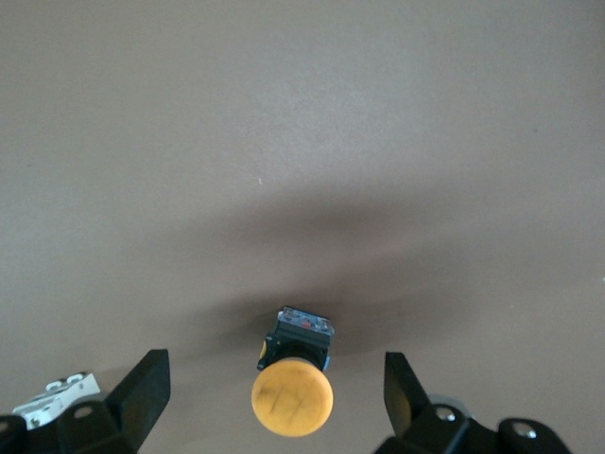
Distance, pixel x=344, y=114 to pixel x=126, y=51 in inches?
5.6 inches.
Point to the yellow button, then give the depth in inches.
x=291, y=398, 6.7 inches
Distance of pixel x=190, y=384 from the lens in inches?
10.1 inches.
